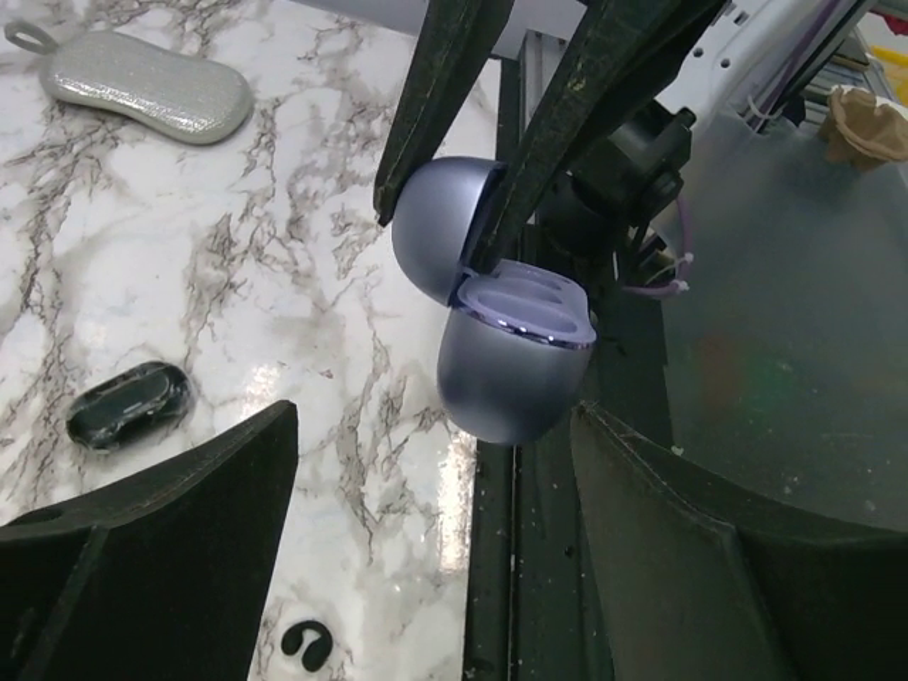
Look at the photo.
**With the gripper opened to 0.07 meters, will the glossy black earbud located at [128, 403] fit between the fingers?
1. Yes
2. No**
1.

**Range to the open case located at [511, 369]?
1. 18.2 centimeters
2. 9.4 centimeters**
2.

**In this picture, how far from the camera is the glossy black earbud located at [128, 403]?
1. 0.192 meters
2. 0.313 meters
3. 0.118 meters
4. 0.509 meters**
2.

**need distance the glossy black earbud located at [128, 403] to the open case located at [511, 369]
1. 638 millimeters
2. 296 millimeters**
2.

